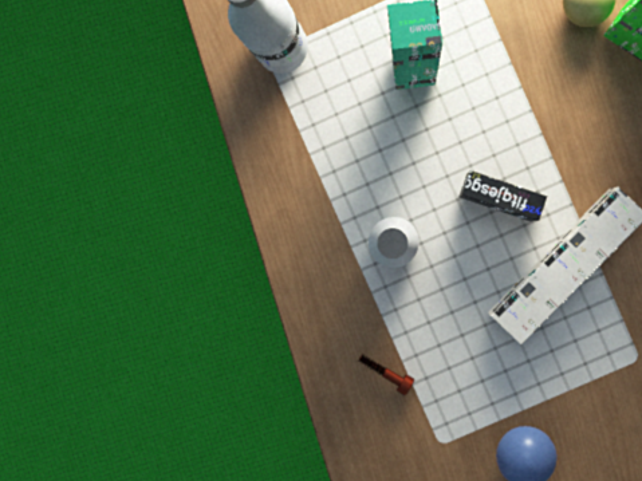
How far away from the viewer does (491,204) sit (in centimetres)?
82.5

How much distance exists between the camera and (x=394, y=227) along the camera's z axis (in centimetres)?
77.5

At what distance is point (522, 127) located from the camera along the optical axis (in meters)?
0.883

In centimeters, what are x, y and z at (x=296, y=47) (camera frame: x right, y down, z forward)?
(-2.5, -20.5, 84.9)

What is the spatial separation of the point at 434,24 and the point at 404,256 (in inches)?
8.79

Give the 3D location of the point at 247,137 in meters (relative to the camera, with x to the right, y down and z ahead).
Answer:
(-0.084, -0.118, 0.919)

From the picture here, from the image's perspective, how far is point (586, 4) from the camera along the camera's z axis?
822 mm

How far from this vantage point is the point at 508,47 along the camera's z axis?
34.80 inches

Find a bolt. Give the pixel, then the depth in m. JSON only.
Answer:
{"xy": [389, 375], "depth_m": 0.888}

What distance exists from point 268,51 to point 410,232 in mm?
231

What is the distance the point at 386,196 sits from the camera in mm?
902

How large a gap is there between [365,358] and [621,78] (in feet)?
1.410

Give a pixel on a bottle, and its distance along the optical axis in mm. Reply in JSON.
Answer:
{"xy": [263, 22], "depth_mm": 744}

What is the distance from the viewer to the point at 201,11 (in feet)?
3.029

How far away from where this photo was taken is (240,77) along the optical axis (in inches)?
36.19
